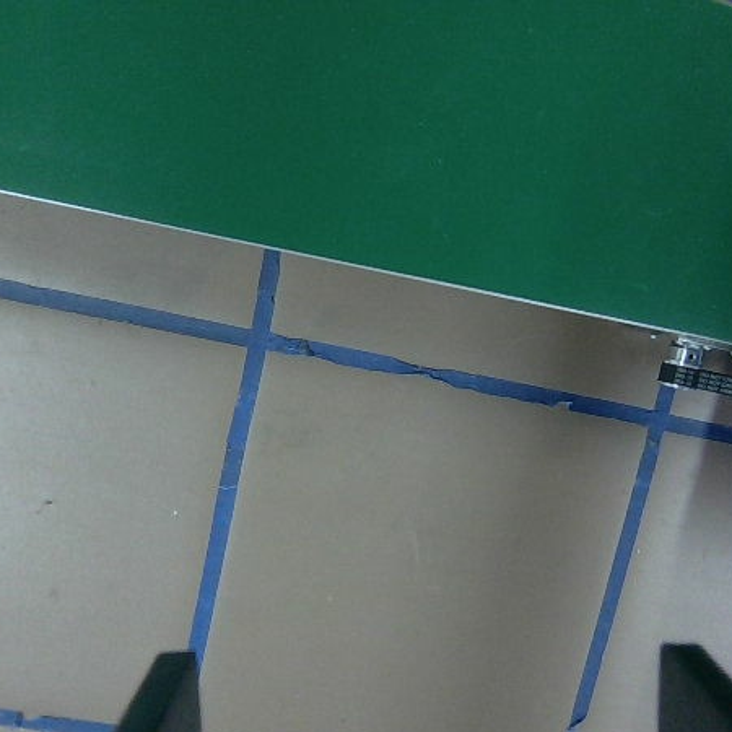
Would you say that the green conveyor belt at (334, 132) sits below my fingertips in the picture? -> no
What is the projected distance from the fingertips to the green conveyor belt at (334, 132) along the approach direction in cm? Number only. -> 17.9
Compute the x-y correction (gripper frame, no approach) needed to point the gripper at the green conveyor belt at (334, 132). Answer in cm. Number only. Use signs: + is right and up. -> -2.7, 15.4
